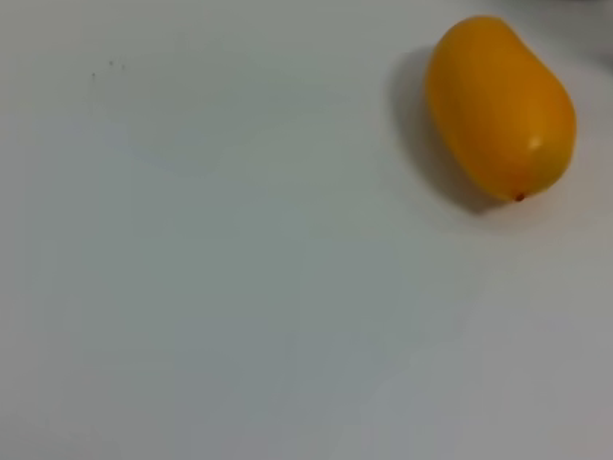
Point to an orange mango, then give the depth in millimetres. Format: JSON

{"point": [501, 106], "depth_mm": 439}

